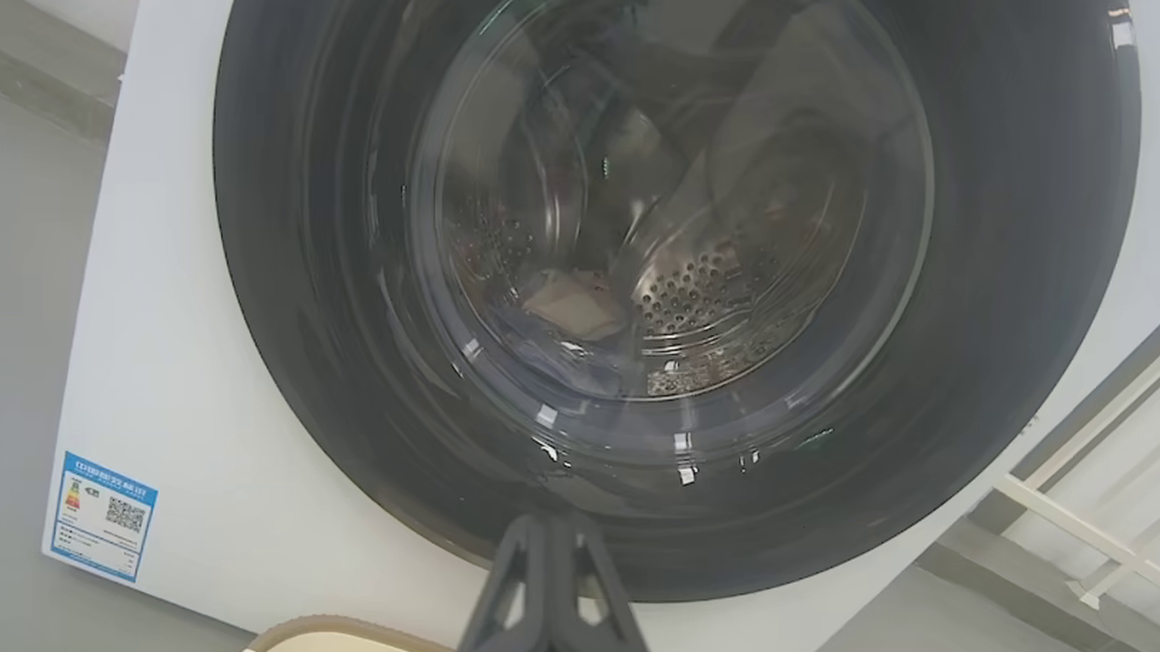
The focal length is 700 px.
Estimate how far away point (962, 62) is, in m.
0.328
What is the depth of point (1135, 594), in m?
1.642
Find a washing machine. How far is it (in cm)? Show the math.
Location: (657, 217)
Opposite edges: (76, 328), (1152, 328)
Apparent size = 1152 − 76 = 1076 px
Physical size ≈ 66.2 cm
Depth = focal length × physical size / apparent size = 700 × 66.2 / 1076 = 43.1 cm
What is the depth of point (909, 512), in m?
0.439
